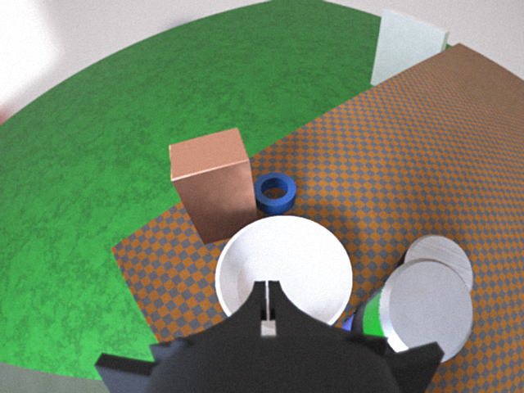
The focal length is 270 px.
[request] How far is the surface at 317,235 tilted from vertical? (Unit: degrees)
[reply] 18 degrees
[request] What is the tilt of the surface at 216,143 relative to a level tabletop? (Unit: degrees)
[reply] 0 degrees
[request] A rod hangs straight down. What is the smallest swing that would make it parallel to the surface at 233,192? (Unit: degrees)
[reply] 0 degrees
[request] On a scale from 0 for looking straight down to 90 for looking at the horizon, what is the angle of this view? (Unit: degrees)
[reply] 37 degrees
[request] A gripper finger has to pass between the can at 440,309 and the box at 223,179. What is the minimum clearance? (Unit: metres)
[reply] 0.134 metres
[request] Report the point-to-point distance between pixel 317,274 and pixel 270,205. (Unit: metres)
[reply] 0.091 metres
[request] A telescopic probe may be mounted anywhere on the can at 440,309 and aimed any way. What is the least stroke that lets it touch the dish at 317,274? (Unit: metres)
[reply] 0.009 metres
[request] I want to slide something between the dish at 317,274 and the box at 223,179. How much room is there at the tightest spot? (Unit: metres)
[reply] 0.011 metres
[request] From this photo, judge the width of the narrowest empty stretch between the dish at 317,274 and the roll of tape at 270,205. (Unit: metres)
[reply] 0.029 metres
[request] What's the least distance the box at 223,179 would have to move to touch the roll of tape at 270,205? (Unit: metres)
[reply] 0.005 metres
